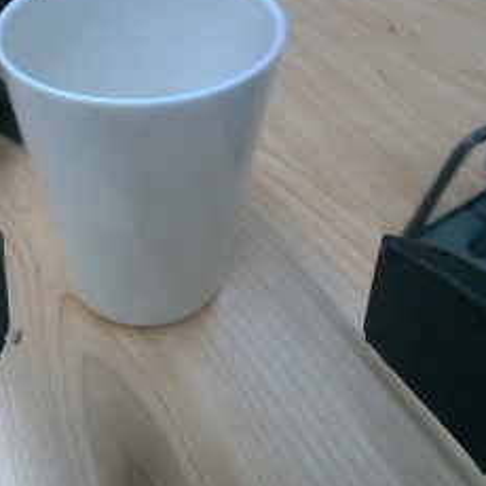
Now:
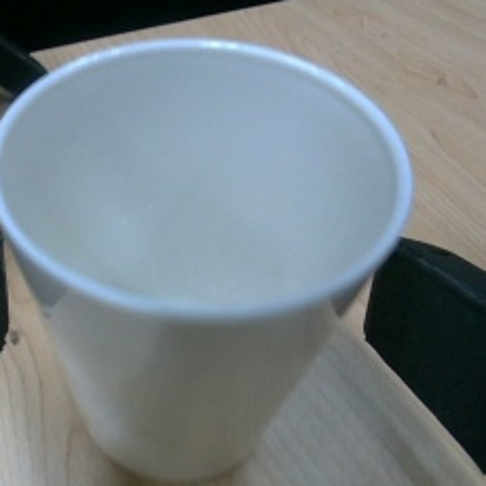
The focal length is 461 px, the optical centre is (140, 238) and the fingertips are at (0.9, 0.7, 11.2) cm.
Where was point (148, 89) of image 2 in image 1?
[112, 1]
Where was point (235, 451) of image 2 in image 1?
[201, 291]
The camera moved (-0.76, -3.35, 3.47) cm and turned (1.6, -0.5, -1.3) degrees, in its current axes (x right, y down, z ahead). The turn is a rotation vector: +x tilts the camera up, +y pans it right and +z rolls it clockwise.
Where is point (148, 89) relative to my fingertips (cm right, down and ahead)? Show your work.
Match in image 1: (112, 1)
Lens distortion: small
Without the rotation = (112, 1) rotated by (-1.6, 0.5, 1.3) degrees = (122, 17)
Shift in y = 17 - 89 = -72 px
Pixels from centre = 17 - 238 = -221 px
Depth = (focal length × move down - pixels from centre × move ahead) / shift = (461 × (-3.35) - (-221) × 3.47) / (-72) = (-1544.35 - (-766.87)) / (-72) = -777.48 / (-72) = 10.8 cm
Right of the camera = (x - centre x) × depth / focal length = (148 - 140) × 10.8 / 461 = 0.2 cm
Down from the camera = (y - centre y) × depth / focal length = (89 - 238) × 10.8 / 461 = -3.5 cm
From the fingertips = (right, down, depth) - fingertips = (0.2, -3.5, 10.8) - (0.9, 0.7, 11.2) = (-0.7, -4.2, -0.4) cm
Would the fingertips close on that exact spot? no
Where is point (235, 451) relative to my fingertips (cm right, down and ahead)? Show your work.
Match in image 1: (201, 291)
Lens distortion: small
Without the rotation = (201, 291) rotated by (-1.6, 0.5, 1.3) degrees = (204, 306)
Shift in y = 306 - 451 = -145 px
Pixels from centre = 306 - 238 = 68 px
Depth = (focal length × move down - pixels from centre × move ahead) / shift = (461 × (-3.35) - 68 × 3.47) / (-145) = (-1544.35 - 235.96) / (-145) = -1780.31 / (-145) = 12.3 cm
Right of the camera = (x - centre x) × depth / focal length = (235 - 140) × 12.3 / 461 = 2.5 cm
Down from the camera = (y - centre y) × depth / focal length = (451 - 238) × 12.3 / 461 = 5.7 cm
From the fingertips = (right, down, depth) - fingertips = (2.5, 5.7, 12.3) - (0.9, 0.7, 11.2) = (1.6, 5.0, 1.1) cm
Would the fingertips close on that exact spot? no
